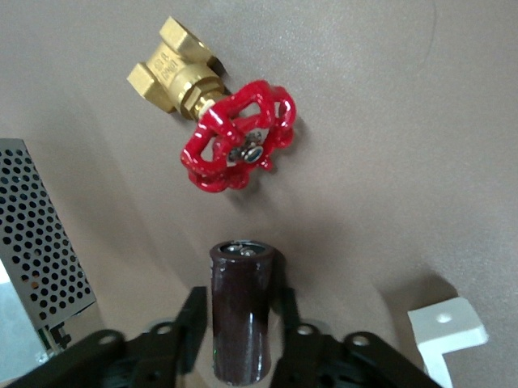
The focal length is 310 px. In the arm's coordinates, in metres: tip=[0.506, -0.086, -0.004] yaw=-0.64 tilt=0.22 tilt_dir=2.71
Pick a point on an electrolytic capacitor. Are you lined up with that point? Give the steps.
Electrolytic capacitor: at (242, 315)
Going straight down, the gripper lands at: (241, 315)
Gap right in the image ~ 0.009 m
Gap up in the image ~ 0.015 m
Image right, in the arm's axes = (cos(yaw), sin(yaw)) = (cos(-0.64), sin(-0.64)) = (0.802, -0.597)
Image up, in the arm's axes = (-sin(yaw), cos(yaw)) = (0.597, 0.802)
Move = gap right * image right + gap up * image up = 0.009 * (0.802, -0.597) + 0.015 * (0.597, 0.802) = (0.016, 0.007) m
Goal = tip + move = (0.506, -0.086) + (0.016, 0.007) = (0.522, -0.079) m
Length of the move = sqrt(0.016**2 + 0.007**2) = 0.017 m
Lined up (within 0.02 m)? 0.017 < 0.02, so yes
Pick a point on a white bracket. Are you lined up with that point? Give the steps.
White bracket: at (445, 327)
Going straight down, the gripper lands at: (241, 315)
Gap right in the image ~ 0.091 m
Gap up in the image ~ 0.013 m (as if seen from straight overhead; perspective puts the point's pixel below the landing spot)
Image right, in the arm's axes = (cos(yaw), sin(yaw)) = (cos(-0.64), sin(-0.64)) = (0.802, -0.597)
Image up, in the arm's axes = (-sin(yaw), cos(yaw)) = (0.597, 0.802)
Move = gap right * image right + gap up * image up = 0.091 * (0.802, -0.597) + 0.013 * (0.597, 0.802) = (0.081, -0.044) m
Goal = tip + move = (0.506, -0.086) + (0.081, -0.044) = (0.587, -0.130) m
Length of the move = sqrt(0.081**2 + (-0.044)**2) = 0.092 m
Lined up (within 0.02 m)? 0.092 >= 0.02, so no
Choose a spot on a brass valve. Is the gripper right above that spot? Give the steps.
Brass valve: at (235, 145)
Going straight down, the gripper lands at: (241, 315)
Gap right in the image ~ 0.013 m
Gap up in the image ~ 0.087 m
Image right, in the arm's axes = (cos(yaw), sin(yaw)) = (cos(-0.64), sin(-0.64)) = (0.802, -0.597)
Image up, in the arm's axes = (-sin(yaw), cos(yaw)) = (0.597, 0.802)
Move = gap right * image right + gap up * image up = 0.013 * (0.802, -0.597) + 0.087 * (0.597, 0.802) = (0.062, 0.062) m
Goal = tip + move = (0.506, -0.086) + (0.062, 0.062) = (0.568, -0.024) m
Length of the move = sqrt(0.062**2 + 0.062**2) = 0.088 m
Lined up (within 0.02 m)? 0.088 >= 0.02, so no
